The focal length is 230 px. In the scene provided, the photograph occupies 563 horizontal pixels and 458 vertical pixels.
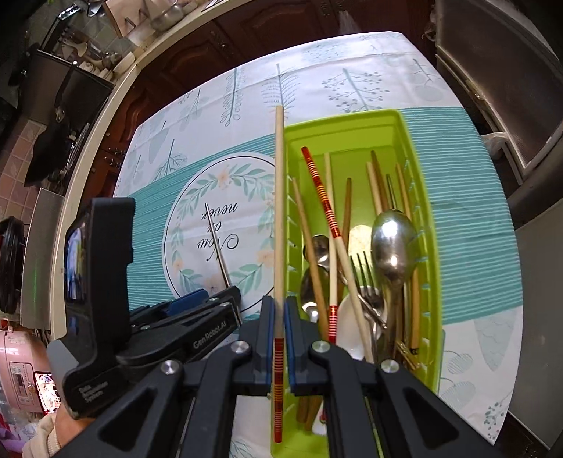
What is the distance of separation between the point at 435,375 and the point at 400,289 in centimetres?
7.3

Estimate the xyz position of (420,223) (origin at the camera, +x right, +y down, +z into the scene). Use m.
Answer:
(0.105, -0.006, 0.147)

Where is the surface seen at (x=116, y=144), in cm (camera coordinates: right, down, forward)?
(-51.1, -27.6, 52.7)

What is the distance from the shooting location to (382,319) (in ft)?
0.499

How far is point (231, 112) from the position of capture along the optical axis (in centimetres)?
31.8

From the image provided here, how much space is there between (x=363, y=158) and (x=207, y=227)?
0.192 meters

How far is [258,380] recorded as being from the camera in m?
0.062

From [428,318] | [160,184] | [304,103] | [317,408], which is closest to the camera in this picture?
[428,318]

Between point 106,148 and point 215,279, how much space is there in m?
0.598

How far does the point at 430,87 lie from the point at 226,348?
34.4cm

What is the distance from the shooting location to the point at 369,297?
162 millimetres

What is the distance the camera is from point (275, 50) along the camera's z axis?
62.0cm

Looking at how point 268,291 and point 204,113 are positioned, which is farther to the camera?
point 204,113

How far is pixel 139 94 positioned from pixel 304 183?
31.98 inches

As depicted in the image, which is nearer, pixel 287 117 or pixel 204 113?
pixel 287 117

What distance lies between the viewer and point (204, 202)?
0.913 ft

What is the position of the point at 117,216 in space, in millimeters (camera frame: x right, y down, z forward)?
(-94, -9, 104)

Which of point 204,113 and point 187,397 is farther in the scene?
point 204,113

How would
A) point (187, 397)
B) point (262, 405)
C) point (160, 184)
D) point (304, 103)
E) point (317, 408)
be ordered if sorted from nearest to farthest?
1. point (187, 397)
2. point (317, 408)
3. point (262, 405)
4. point (304, 103)
5. point (160, 184)

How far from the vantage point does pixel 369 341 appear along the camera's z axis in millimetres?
147

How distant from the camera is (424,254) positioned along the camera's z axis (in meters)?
0.140

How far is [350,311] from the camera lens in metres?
0.166

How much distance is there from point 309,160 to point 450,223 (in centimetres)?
14.3
